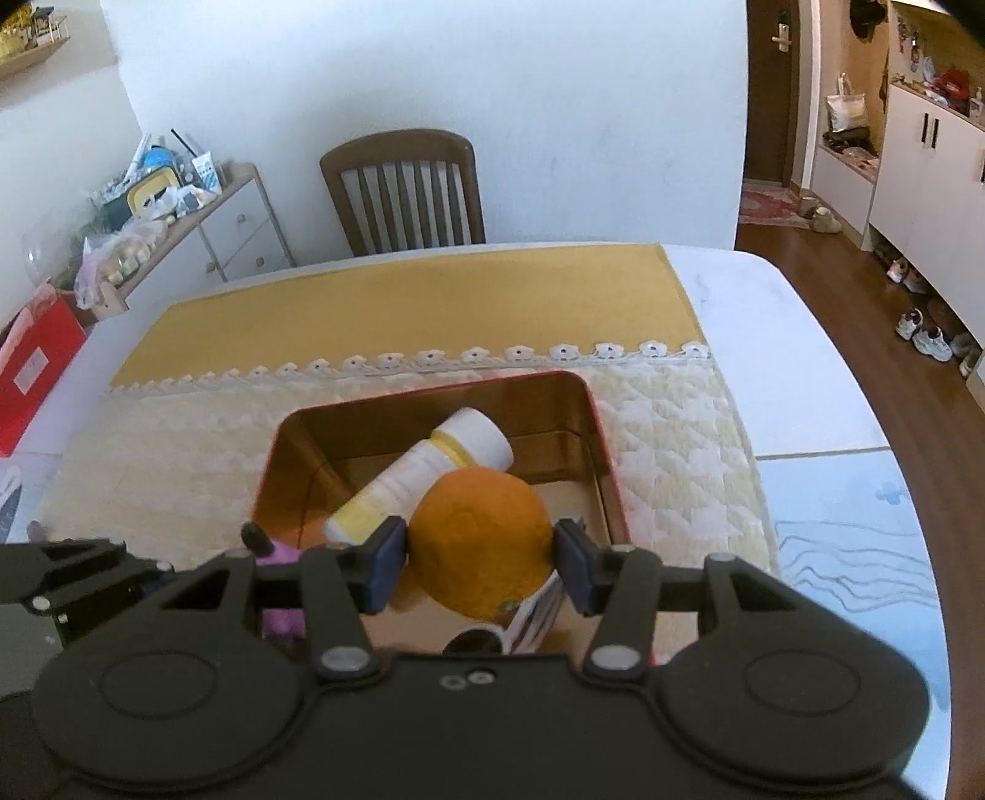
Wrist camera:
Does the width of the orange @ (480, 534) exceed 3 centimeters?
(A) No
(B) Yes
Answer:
(B)
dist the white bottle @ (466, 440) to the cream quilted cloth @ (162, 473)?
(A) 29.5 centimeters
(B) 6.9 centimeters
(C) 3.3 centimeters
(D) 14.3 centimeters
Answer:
(A)
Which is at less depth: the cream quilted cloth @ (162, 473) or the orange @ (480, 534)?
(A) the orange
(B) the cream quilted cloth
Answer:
(A)
